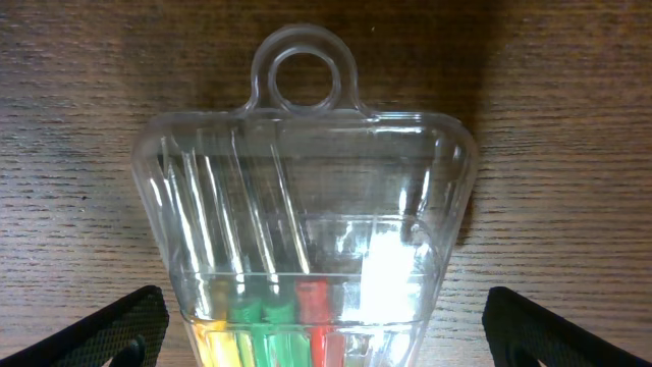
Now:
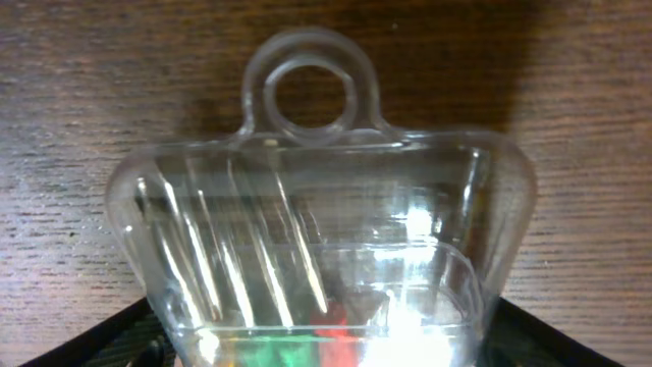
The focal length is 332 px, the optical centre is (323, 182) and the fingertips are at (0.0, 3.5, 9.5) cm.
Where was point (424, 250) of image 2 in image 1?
[393, 220]
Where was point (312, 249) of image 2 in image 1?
[298, 216]
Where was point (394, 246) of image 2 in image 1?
[368, 217]
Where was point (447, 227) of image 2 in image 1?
[412, 201]
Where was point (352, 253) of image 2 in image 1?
[333, 224]
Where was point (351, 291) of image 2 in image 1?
[331, 259]
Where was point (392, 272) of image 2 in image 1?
[366, 242]
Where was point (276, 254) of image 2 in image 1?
[267, 221]
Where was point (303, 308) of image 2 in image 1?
[288, 268]
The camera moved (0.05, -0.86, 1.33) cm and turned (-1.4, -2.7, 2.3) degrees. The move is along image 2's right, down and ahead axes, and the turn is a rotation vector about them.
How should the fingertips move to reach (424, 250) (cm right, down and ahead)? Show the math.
Same point in image 1: (393, 220)
Lens distortion: small
With the camera's turn undone = (393, 220) rotated by (1.4, 2.7, -2.3) degrees = (411, 209)
Disparity in y = 209 - 250 = -41 px
Pixels from centre = 209 - 182 = 27 px
Depth = (focal length * move down - pixels from centre * move ahead) / disparity = (332 * (-0.86) - 27 * 1.33) / (-41) = (-285.52 - 35.91) / (-41) = -321.43 / (-41) = 7.8 cm
Right of the camera = (x - centre x) * depth / focal length = (424 - 323) * 7.8 / 332 = 2.4 cm
Down from the camera = (y - centre y) * depth / focal length = (250 - 182) * 7.8 / 332 = 1.6 cm
Offset = (right, down, depth) - fingertips = (2.4, 1.6, 7.8) - (0.0, 3.5, 9.5) = (2.4, -1.9, -1.7) cm
Would closing now pinch that exact spot? no
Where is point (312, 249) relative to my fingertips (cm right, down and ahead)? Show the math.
Same point in image 1: (298, 216)
Lens distortion: small
With the camera's turn undone = (298, 216) rotated by (1.4, 2.7, -2.3) degrees = (315, 208)
Disparity in y = 208 - 249 = -41 px
Pixels from centre = 208 - 182 = 26 px
Depth = (focal length * move down - pixels from centre * move ahead) / disparity = (332 * (-0.86) - 26 * 1.33) / (-41) = (-285.52 - 34.58) / (-41) = -320.1 / (-41) = 7.8 cm
Right of the camera = (x - centre x) * depth / focal length = (312 - 323) * 7.8 / 332 = -0.3 cm
Down from the camera = (y - centre y) * depth / focal length = (249 - 182) * 7.8 / 332 = 1.6 cm
Offset = (right, down, depth) - fingertips = (-0.3, 1.6, 7.8) - (0.0, 3.5, 9.5) = (-0.3, -1.9, -1.7) cm
Would closing now pinch that exact spot? no
